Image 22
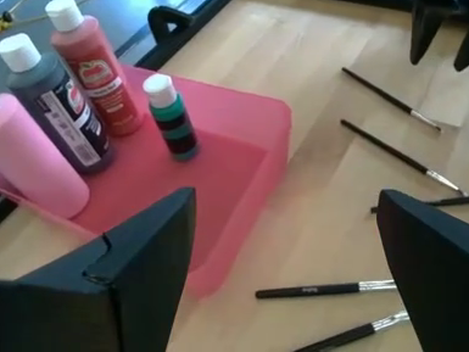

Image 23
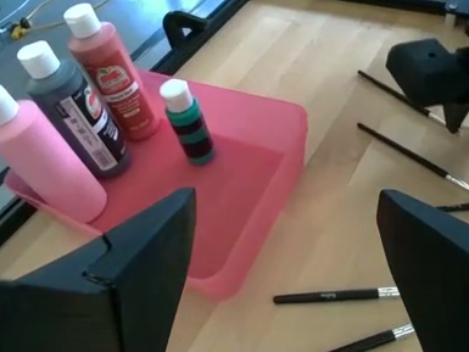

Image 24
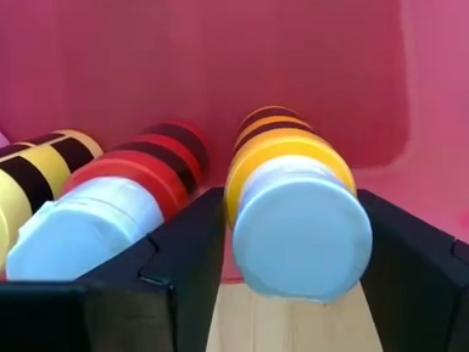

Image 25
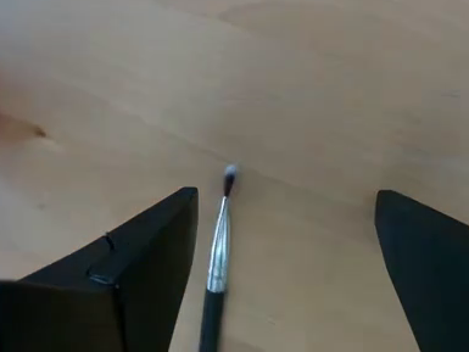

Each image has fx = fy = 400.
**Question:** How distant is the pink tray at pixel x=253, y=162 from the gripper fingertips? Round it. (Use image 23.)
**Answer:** about 32 cm

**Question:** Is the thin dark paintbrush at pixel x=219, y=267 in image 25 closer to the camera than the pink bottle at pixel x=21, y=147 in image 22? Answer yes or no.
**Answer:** yes

